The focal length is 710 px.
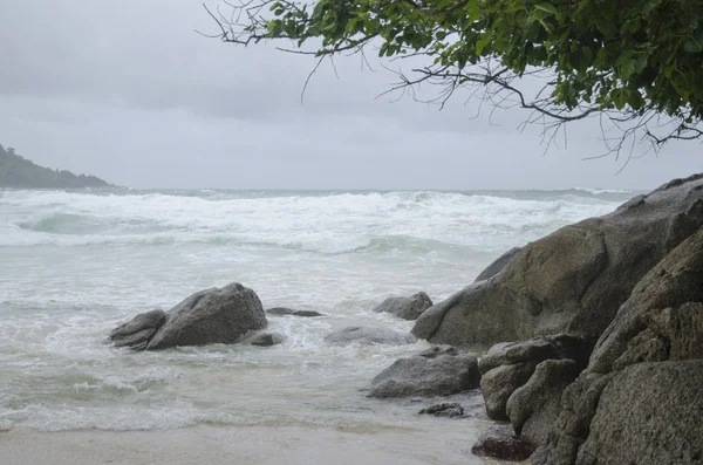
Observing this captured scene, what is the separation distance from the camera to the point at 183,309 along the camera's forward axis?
9.46m

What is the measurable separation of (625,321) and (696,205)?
3.29 metres

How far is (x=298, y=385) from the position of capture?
7223 mm

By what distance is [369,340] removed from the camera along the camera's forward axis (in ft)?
29.8

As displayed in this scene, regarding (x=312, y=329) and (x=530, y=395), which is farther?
(x=312, y=329)

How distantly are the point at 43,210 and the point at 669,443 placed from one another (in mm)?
37884

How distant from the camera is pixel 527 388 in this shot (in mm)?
5332

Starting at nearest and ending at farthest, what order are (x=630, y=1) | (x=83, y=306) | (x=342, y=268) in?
(x=630, y=1) < (x=83, y=306) < (x=342, y=268)

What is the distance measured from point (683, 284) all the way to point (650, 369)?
1.14 metres

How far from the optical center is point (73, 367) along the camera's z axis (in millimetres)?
7719

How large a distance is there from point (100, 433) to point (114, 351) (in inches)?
127

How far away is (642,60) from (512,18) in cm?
62

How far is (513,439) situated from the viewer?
5055 millimetres

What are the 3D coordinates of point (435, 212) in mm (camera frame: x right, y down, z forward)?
(3916, -931, 33250)

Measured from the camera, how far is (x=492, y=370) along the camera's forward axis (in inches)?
237

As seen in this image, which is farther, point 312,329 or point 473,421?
point 312,329

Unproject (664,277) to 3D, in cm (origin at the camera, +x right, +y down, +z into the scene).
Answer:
(215, 31, 489)

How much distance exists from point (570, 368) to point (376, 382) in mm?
2193

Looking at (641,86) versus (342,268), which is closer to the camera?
(641,86)

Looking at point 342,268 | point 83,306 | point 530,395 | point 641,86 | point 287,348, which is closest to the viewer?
point 641,86

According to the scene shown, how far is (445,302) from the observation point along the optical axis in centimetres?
920

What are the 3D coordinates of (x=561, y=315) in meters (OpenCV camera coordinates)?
(2.20, 0.87, 7.43)

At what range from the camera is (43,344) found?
8.97 m
